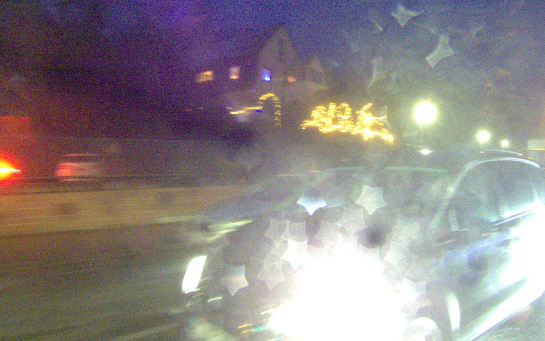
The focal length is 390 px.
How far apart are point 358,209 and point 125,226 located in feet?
21.6

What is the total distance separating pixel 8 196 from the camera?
7939mm

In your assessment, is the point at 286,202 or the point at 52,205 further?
the point at 52,205

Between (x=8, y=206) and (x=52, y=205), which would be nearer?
(x=8, y=206)

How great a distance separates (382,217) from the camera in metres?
4.38

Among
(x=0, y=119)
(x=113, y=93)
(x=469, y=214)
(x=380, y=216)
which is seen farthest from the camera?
(x=113, y=93)

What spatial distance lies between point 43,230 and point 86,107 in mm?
26197

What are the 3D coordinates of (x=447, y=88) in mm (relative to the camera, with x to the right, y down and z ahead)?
(33089, -14866, 73829)

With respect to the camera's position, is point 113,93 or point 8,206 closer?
point 8,206

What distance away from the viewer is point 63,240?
25.7ft

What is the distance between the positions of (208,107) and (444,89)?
5984cm

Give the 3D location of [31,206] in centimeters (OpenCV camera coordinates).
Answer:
(-516, 75, 819)

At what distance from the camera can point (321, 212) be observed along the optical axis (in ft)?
12.9

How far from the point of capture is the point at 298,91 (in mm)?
31695

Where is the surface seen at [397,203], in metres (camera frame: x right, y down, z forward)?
(1.41, 0.35, 4.39)

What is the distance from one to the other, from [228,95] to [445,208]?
1115 inches

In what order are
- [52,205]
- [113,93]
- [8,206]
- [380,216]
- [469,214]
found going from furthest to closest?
[113,93]
[52,205]
[8,206]
[380,216]
[469,214]

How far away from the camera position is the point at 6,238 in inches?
303

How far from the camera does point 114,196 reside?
30.4ft

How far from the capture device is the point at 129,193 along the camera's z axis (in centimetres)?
945

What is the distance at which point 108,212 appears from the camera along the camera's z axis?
918 centimetres

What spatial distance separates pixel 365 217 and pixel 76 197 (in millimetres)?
6977

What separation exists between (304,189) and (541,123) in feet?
217
